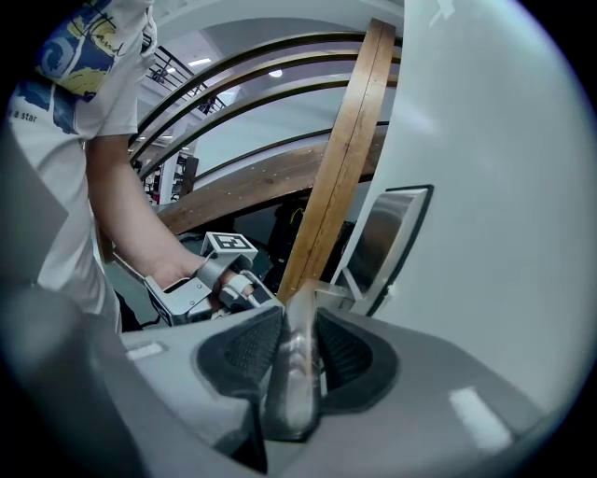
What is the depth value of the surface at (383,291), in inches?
about 3.8 in

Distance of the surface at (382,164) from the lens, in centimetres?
about 16.6 cm

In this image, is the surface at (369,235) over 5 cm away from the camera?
yes

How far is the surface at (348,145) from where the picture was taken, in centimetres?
about 42.7 cm

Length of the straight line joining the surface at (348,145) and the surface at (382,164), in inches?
about 13.7 in

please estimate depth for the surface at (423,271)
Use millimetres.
about 69 mm

